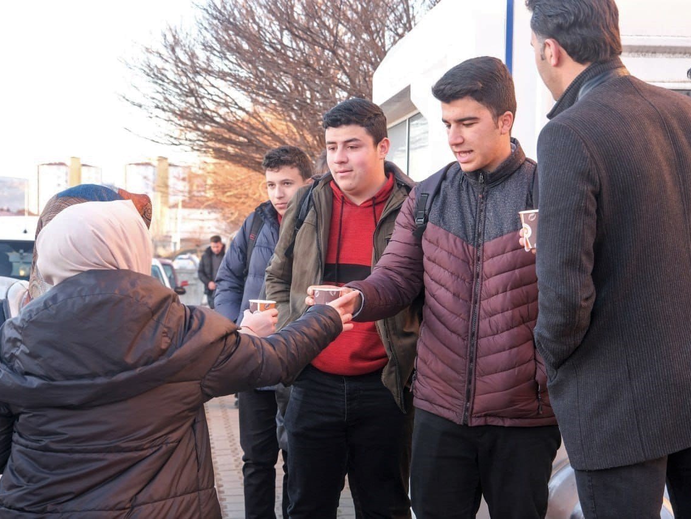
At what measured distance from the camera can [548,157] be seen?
2276 mm

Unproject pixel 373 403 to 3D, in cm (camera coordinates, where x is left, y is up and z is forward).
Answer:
(-12, -63, 372)

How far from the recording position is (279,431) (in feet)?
14.4

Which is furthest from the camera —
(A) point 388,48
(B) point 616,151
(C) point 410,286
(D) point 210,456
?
(A) point 388,48

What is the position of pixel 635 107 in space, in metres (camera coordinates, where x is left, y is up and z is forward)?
(-0.77, 0.40, 2.27)

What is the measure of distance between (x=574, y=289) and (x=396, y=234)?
122cm

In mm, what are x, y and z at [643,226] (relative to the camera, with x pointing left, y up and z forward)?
(-775, 85, 2220)

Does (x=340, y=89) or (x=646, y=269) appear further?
(x=340, y=89)

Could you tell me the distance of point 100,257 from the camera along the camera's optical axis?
7.83ft

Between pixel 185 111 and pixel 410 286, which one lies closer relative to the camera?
pixel 410 286

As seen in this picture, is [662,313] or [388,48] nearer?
[662,313]

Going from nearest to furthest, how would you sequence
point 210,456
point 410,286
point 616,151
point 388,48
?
point 616,151, point 210,456, point 410,286, point 388,48

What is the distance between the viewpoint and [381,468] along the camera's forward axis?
3801mm

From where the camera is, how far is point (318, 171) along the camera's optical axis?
5.00 metres

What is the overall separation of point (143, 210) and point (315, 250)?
79 centimetres

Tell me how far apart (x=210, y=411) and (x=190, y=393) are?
307 inches

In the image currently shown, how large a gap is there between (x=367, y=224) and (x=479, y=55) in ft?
2.93

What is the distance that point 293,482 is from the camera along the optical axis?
12.9 feet

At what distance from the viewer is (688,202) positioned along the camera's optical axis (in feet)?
7.44

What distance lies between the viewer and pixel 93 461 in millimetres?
2326

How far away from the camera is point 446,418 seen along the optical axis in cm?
301

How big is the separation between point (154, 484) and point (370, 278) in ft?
3.97

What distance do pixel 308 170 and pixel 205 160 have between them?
16.8 meters
